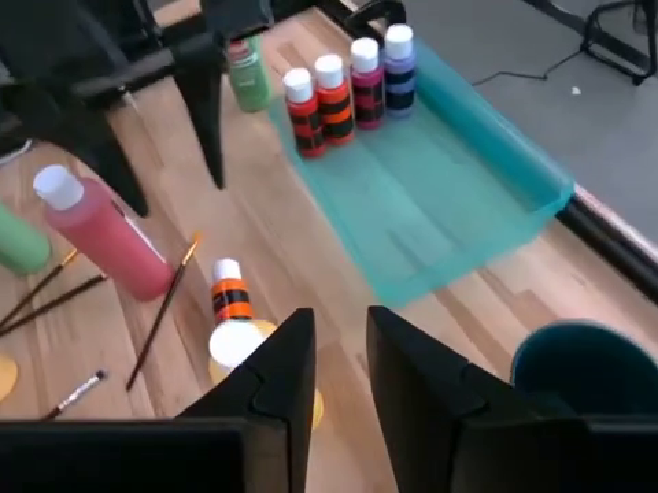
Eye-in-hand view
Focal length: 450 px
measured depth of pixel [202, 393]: 383 millimetres
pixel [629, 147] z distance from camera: 1466 millimetres
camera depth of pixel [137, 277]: 401 millimetres
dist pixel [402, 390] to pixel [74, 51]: 185 millimetres
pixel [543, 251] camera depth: 412 millimetres
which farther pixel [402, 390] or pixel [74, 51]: pixel [74, 51]
